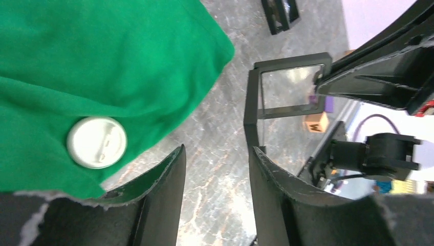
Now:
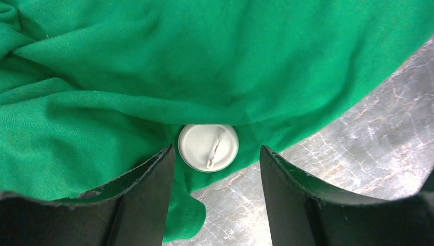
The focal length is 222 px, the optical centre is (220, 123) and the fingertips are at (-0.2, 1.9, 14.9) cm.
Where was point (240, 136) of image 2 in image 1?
[127, 130]
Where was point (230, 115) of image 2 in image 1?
[119, 110]
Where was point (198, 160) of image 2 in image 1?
[90, 158]
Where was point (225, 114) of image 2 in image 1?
[116, 109]
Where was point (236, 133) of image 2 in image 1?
[124, 128]
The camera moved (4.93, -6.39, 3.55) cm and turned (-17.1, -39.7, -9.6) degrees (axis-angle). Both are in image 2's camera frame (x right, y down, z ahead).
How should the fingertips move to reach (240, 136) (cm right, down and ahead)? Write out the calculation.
Same point in image 1: (127, 130)
Lens distortion: small
With the camera's turn undone = (127, 130) rotated by (17.1, 39.7, 9.6) degrees = (294, 58)
Shift in y = 58 - 136 = -78 px
Pixels from centre = 58 - 123 = -65 px
Depth = (focal length · move down - pixels from centre · move ahead) / shift = (222 · (-6.39) - (-65) · 3.55) / (-78) = (-1418.58 - (-230.75)) / (-78) = -1187.83 / (-78) = 15.2 cm
Right of the camera = (x - centre x) · depth / focal length = (240 - 220) · 15.2 / 222 = 1.4 cm
Down from the camera = (y - centre y) · depth / focal length = (136 - 123) · 15.2 / 222 = 0.9 cm
Offset = (right, down, depth) - fingertips = (1.4, 0.9, 15.2) - (-0.2, 1.9, 14.9) = (1.6, -1.0, 0.3) cm
Is that point where the fingertips would close? maybe
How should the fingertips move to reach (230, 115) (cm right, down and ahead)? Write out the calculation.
Same point in image 1: (119, 110)
Lens distortion: small
With the camera's turn undone = (119, 110) rotated by (17.1, 39.7, 9.6) degrees = (289, 37)
Shift in y = 37 - 115 = -78 px
Pixels from centre = 37 - 123 = -86 px
Depth = (focal length · move down - pixels from centre · move ahead) / shift = (222 · (-6.39) - (-86) · 3.55) / (-78) = (-1418.58 - (-305.3)) / (-78) = -1113.28 / (-78) = 14.3 cm
Right of the camera = (x - centre x) · depth / focal length = (230 - 220) · 14.3 / 222 = 0.6 cm
Down from the camera = (y - centre y) · depth / focal length = (115 - 123) · 14.3 / 222 = -0.5 cm
Offset = (right, down, depth) - fingertips = (0.6, -0.5, 14.3) - (-0.2, 1.9, 14.9) = (0.8, -2.4, -0.6) cm
Is that point where the fingertips would close? no
